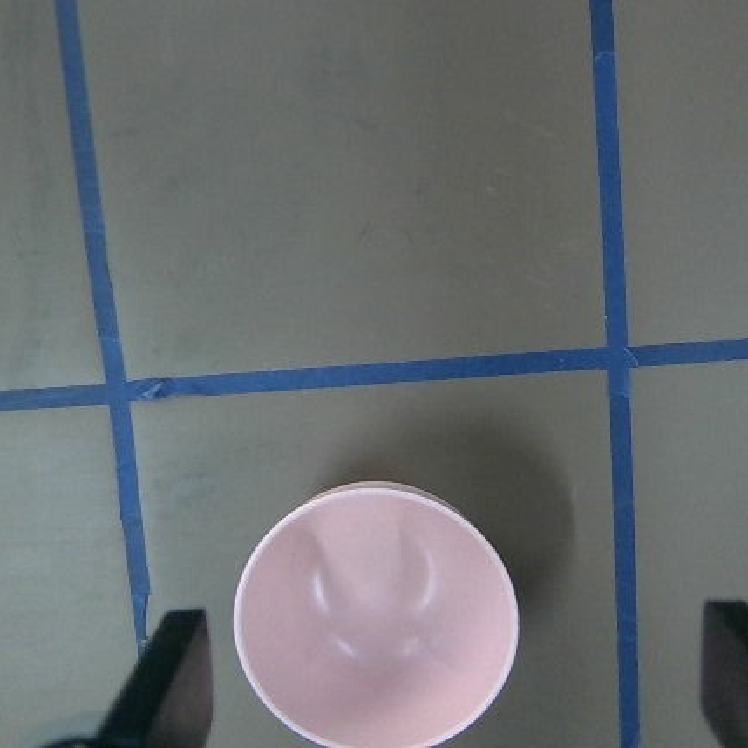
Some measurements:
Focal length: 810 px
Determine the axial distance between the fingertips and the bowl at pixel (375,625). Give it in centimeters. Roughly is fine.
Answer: Something like 22 cm.
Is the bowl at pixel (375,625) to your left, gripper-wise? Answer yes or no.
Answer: yes
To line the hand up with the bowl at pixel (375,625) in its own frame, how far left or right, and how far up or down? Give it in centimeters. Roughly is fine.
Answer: Shift 2 cm to the left and 11 cm down.
